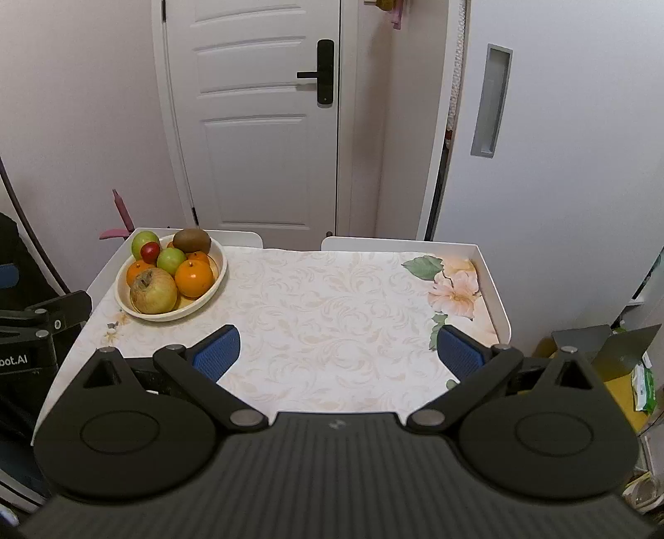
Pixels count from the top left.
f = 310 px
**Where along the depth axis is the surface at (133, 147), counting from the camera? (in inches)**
39.6

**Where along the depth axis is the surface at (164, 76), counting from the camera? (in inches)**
41.3

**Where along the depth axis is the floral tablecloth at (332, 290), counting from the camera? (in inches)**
18.4

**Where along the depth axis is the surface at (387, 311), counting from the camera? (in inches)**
17.2

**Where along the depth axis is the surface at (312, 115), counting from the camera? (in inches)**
46.8

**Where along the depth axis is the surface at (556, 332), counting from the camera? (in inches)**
29.7

